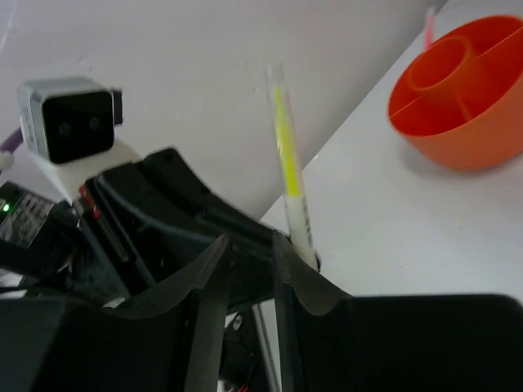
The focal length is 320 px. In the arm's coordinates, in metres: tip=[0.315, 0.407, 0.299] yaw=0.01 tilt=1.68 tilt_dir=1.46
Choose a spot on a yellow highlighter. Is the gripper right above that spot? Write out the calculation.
Yellow highlighter: pixel (297, 211)
Spot straight below the gripper: (502, 384)
Error right in the picture ≈ 0.024 m (measured in the arm's xy plane; from this camera angle, the point appears left of the landing spot)
Error up in the picture ≈ 0.004 m
Picture right, in the arm's axes = (cos(yaw), sin(yaw)) = (cos(0.01), sin(0.01)) = (1.000, 0.010)
Picture up, in the arm's axes = (-sin(yaw), cos(yaw)) = (-0.010, 1.000)
Move = error right * picture right + error up * picture up = 0.024 * (1.000, 0.010) + 0.004 * (-0.010, 1.000) = (0.024, 0.004) m
New position = tip + move = (0.315, 0.407) + (0.024, 0.004) = (0.339, 0.411) m
Length of the move = sqrt(0.024^2 + 0.004^2) = 0.024 m
Lined up (within 0.02 m)? 0.024 >= 0.02, so no
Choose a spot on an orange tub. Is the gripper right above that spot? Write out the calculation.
Orange tub: pixel (456, 101)
Spot straight below the gripper: (502, 384)
Error right in the picture ≈ 0.112 m (measured in the arm's xy plane; from this camera angle, the point appears left of the landing spot)
Error up in the picture ≈ 0.204 m
Picture right, in the arm's axes = (cos(yaw), sin(yaw)) = (cos(0.01), sin(0.01)) = (1.000, 0.010)
Picture up, in the arm's axes = (-sin(yaw), cos(yaw)) = (-0.010, 1.000)
Move = error right * picture right + error up * picture up = 0.112 * (1.000, 0.010) + 0.204 * (-0.010, 1.000) = (0.110, 0.205) m
New position = tip + move = (0.315, 0.407) + (0.110, 0.205) = (0.425, 0.612) m
Length of the move = sqrt(0.110^2 + 0.205^2) = 0.233 m
Lined up (within 0.02 m)? 0.233 >= 0.02, so no
